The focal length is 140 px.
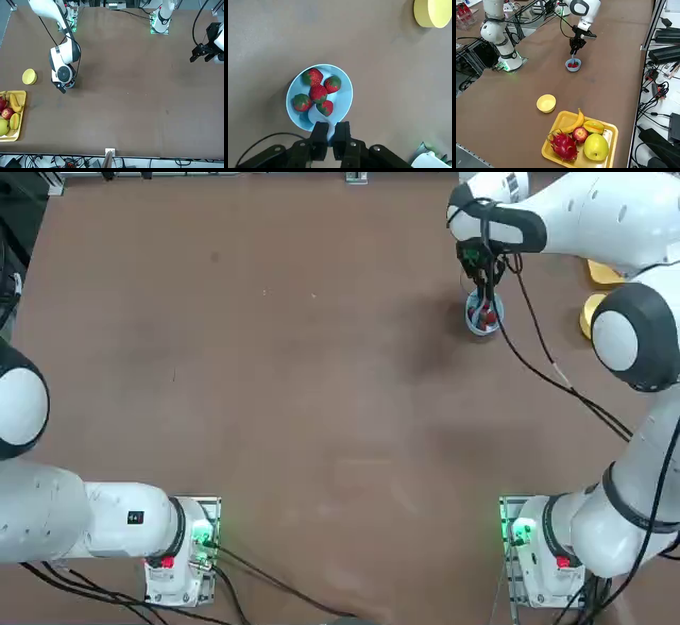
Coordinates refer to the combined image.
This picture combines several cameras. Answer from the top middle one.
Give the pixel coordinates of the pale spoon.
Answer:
(318, 114)

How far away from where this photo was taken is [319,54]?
26.5cm

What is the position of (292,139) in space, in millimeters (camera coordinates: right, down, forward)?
(-95, 111, 269)

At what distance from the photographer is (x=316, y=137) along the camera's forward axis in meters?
0.113

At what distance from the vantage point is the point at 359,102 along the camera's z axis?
0.333m

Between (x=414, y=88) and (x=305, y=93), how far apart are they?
34.5 cm

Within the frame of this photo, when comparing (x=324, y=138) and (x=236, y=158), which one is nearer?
(x=324, y=138)

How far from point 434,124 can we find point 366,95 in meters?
0.393

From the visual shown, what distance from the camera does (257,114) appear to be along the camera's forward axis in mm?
232

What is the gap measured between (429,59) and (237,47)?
500 mm

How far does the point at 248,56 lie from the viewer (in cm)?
21.2

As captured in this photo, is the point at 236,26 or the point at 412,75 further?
the point at 412,75

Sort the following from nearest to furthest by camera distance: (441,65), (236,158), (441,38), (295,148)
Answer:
1. (295,148)
2. (236,158)
3. (441,38)
4. (441,65)

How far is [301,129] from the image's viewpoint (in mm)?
274

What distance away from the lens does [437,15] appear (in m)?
0.382

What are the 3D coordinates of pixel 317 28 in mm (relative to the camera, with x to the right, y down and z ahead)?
(-42, -104, 254)

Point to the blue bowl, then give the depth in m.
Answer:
(345, 101), 0.268 m

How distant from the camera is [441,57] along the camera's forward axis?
468 millimetres

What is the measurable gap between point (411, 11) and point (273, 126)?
0.427 metres
